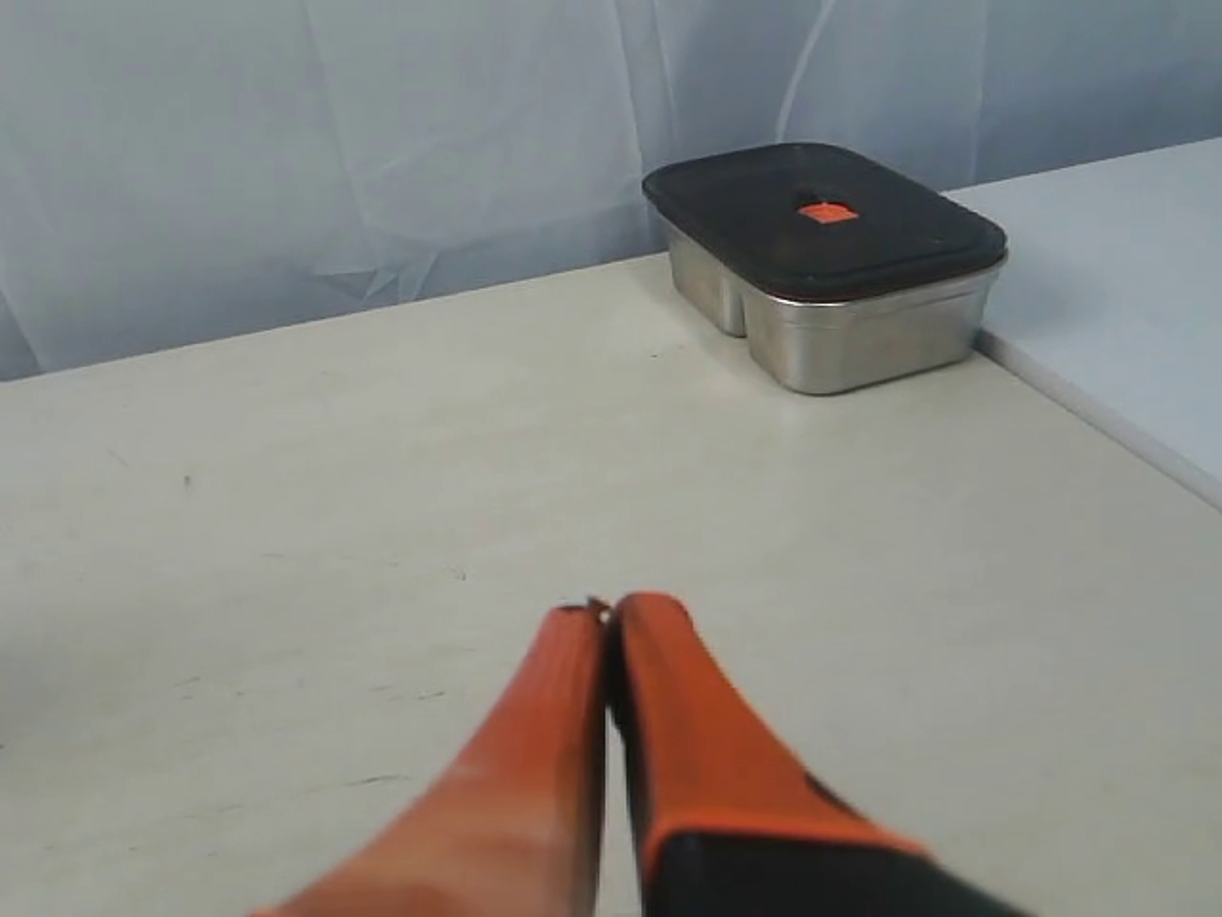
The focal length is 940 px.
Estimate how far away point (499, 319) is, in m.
0.629
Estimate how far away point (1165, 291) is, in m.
0.558
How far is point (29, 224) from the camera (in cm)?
62.7
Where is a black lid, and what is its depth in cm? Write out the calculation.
Position in the image: (816, 224)
Endpoints: (671, 222), (991, 222)
Size in the image = 991 − 671 = 320 px
Real size ≈ 18.4 cm
Distance = focal length × real size / size in the image = 940 × 18.4 / 320 = 54.0 cm
